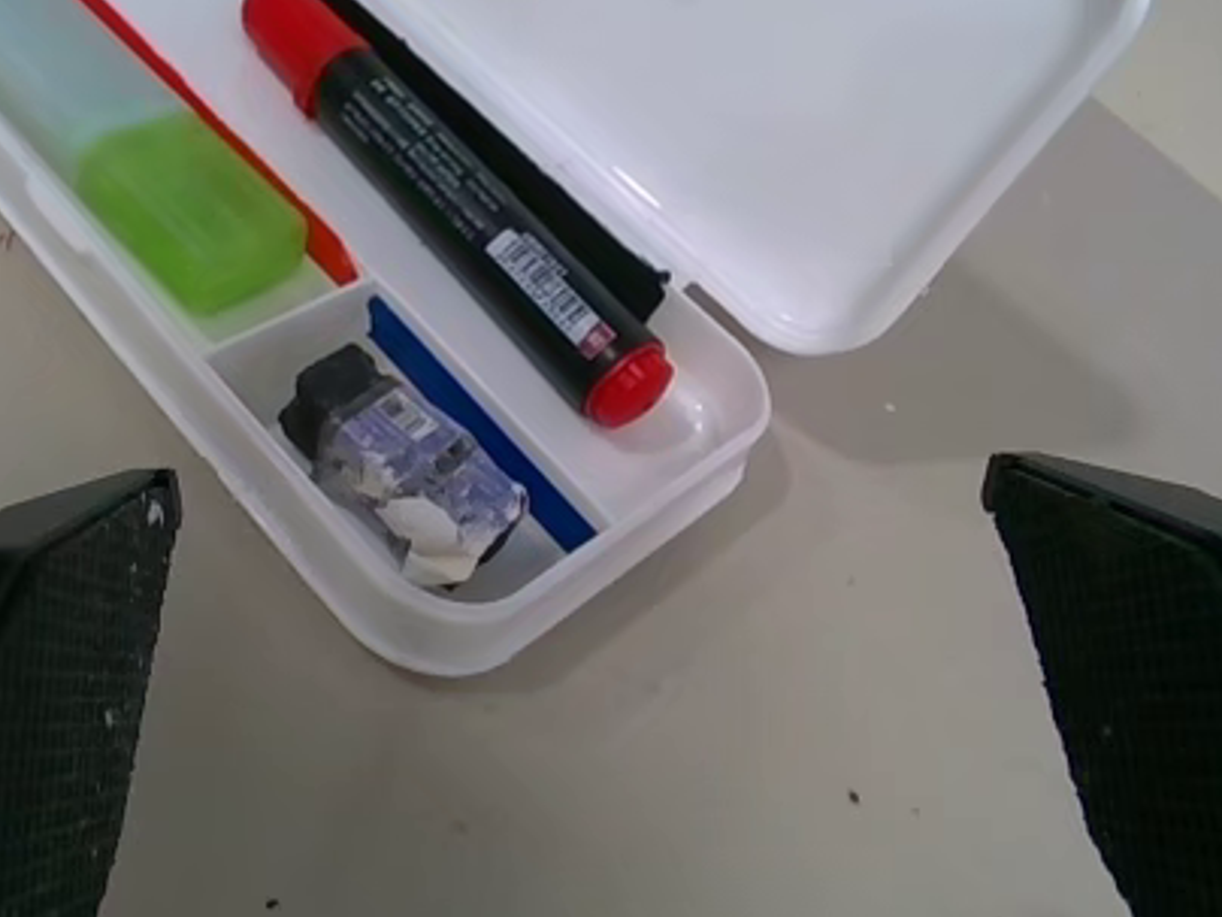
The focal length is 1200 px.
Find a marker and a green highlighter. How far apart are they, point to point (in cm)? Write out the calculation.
Marker: pixel (585, 340), depth: about 21.9 cm
Green highlighter: pixel (155, 174), depth: about 21.7 cm
Gap in the image plane: about 8.4 cm
Depth gap = 21.9 - 21.7 = 0.2 cm
Distance = sqrt(gap in the image plane^2 + depth gap^2) = sqrt(8.4^2 + 0.2^2) = 8.4 cm
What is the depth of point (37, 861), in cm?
7.3
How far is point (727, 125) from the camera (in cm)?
24.1
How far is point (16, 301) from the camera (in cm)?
22.0
